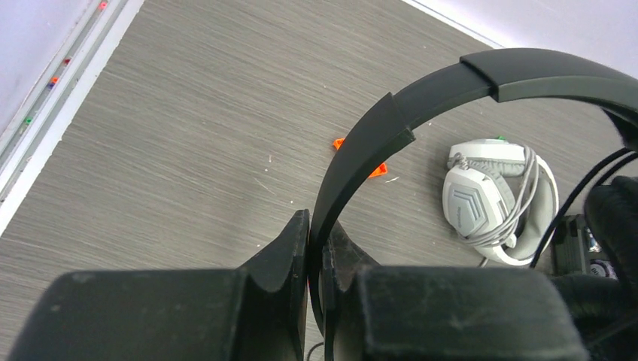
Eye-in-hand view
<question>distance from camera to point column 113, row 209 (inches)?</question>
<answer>Estimated at 15.3 inches.</answer>
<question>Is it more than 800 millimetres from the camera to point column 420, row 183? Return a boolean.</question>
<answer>false</answer>
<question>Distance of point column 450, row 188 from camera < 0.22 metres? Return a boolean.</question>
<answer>false</answer>
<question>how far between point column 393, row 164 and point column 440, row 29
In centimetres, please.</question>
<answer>Close to 28.5 centimetres.</answer>
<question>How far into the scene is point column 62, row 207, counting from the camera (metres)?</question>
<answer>Around 0.375 metres.</answer>
